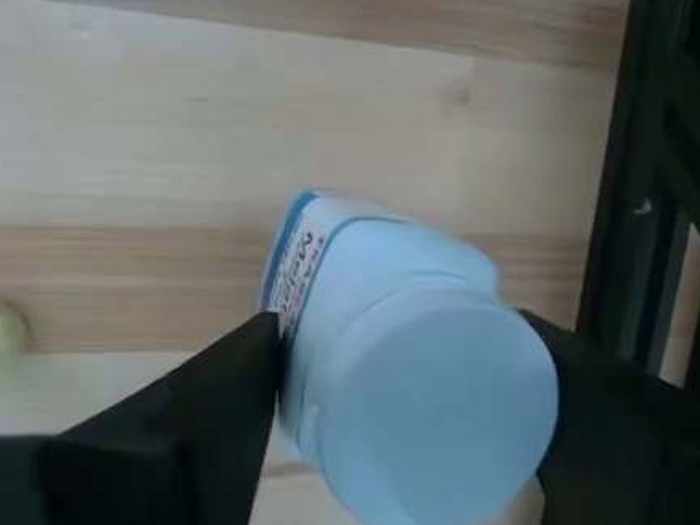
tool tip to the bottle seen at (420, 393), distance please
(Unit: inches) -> About 1.3 in
